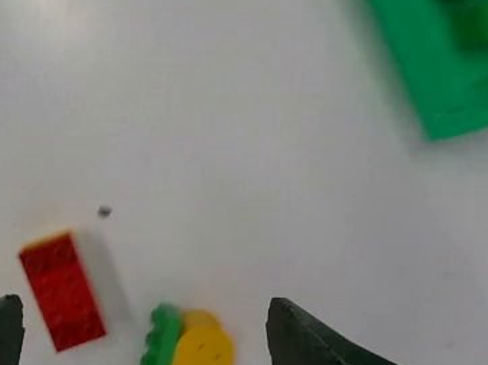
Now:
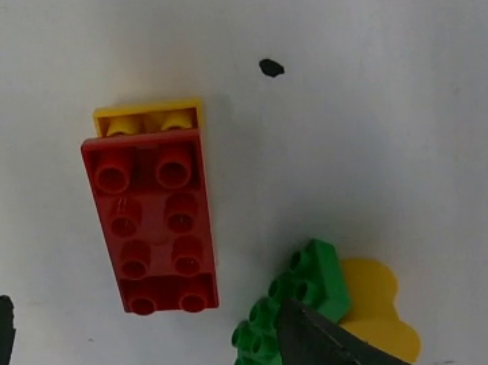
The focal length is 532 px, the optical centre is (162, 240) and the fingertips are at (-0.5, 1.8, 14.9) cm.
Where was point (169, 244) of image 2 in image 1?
[71, 300]
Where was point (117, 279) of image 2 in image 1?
[48, 327]
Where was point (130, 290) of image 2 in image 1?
[56, 332]
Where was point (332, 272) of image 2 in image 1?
[178, 318]
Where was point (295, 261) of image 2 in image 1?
[155, 318]
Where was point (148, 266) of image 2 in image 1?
[63, 315]
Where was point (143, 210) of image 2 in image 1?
[54, 283]
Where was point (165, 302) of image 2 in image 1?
[76, 337]
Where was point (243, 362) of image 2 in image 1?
out of view
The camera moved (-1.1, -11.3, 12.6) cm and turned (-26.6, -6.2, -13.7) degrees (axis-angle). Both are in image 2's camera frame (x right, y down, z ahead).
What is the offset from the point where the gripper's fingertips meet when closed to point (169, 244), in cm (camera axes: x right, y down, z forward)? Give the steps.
In image 1: (71, 300)
Lens distortion: small
With the camera's turn undone = (71, 300) rotated by (26.6, 6.2, 13.7) degrees = (145, 30)
Disparity in y = 30 - 244 = -214 px
Pixels from centre = 30 - 240 = -210 px
Depth = (focal length * move down - pixels from centre * move ahead) / disparity = (532 * (-11.3) - (-210) * 12.6) / (-214) = (-6011.6 - (-2646)) / (-214) = -3365.6 / (-214) = 15.7 cm
Right of the camera = (x - centre x) * depth / focal length = (169 - 162) * 15.7 / 532 = 0.2 cm
Down from the camera = (y - centre y) * depth / focal length = (244 - 240) * 15.7 / 532 = 0.1 cm
From the fingertips = (right, down, depth) - fingertips = (0.2, 0.1, 15.7) - (-0.5, 1.8, 14.9) = (0.7, -1.7, 0.8) cm
Would closing now pinch that exact spot? no
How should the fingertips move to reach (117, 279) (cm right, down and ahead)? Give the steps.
In image 1: (48, 327)
Lens distortion: small
With the camera's turn undone = (48, 327) rotated by (26.6, 6.2, 13.7) degrees = (117, 53)
Disparity in y = 53 - 279 = -226 px
Pixels from centre = 53 - 240 = -187 px
Depth = (focal length * move down - pixels from centre * move ahead) / disparity = (532 * (-11.3) - (-187) * 12.6) / (-226) = (-6011.6 - (-2356.2)) / (-226) = -3655.4 / (-226) = 16.2 cm
Right of the camera = (x - centre x) * depth / focal length = (117 - 162) * 16.2 / 532 = -1.4 cm
Down from the camera = (y - centre y) * depth / focal length = (279 - 240) * 16.2 / 532 = 1.2 cm
From the fingertips = (right, down, depth) - fingertips = (-1.4, 1.2, 16.2) - (-0.5, 1.8, 14.9) = (-0.9, -0.6, 1.3) cm
Would closing now pinch that exact spot? maybe
